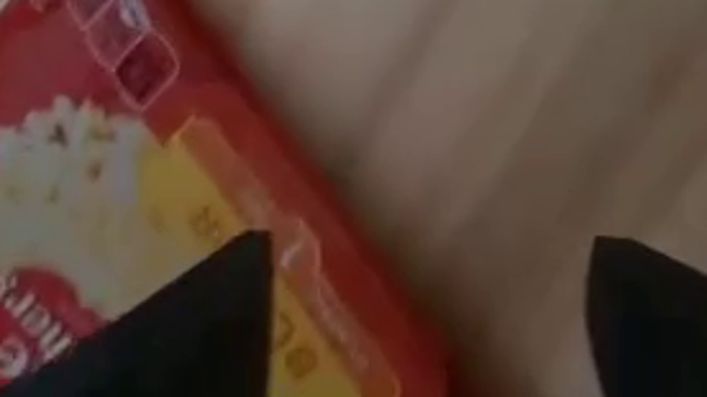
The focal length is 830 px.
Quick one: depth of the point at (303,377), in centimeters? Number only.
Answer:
13.1
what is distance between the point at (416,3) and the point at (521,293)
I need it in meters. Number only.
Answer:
0.052
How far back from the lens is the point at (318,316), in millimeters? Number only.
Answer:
129
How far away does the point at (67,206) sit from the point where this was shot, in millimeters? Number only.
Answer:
144
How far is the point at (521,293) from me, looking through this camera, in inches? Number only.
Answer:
5.4
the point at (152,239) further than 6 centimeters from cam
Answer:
yep
